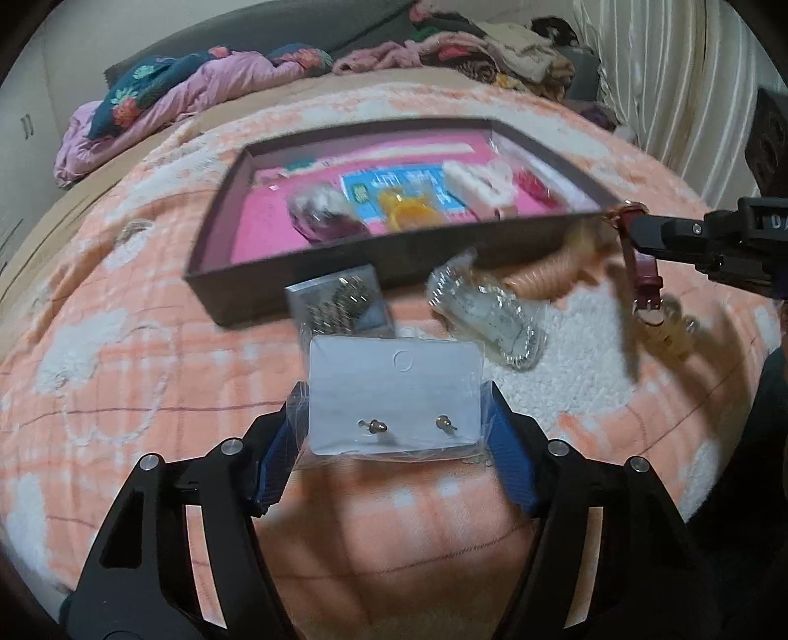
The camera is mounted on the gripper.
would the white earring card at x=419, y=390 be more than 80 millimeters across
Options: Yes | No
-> No
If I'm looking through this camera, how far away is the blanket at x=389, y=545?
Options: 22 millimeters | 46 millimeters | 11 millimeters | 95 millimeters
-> 95 millimeters
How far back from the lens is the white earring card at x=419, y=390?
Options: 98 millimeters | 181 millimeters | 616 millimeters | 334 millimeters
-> 98 millimeters
